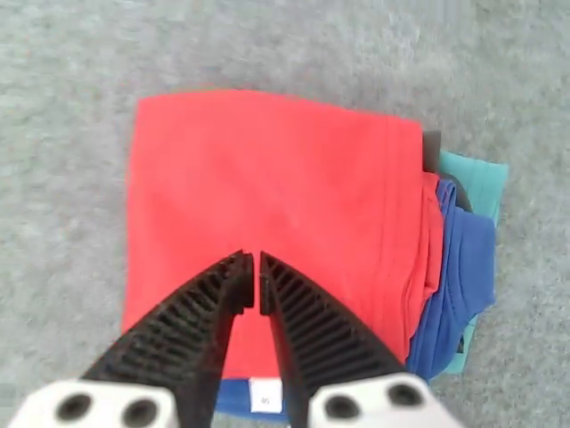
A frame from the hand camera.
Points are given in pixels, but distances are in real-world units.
direct distance the point at (117, 99)–the point at (399, 234): 186 mm
sensor-to-point at (399, 234) distance: 206 mm
depth at the point at (117, 99): 251 mm
measured distance the point at (44, 273) to the point at (151, 18): 171 mm
depth reading for the point at (151, 18): 253 mm
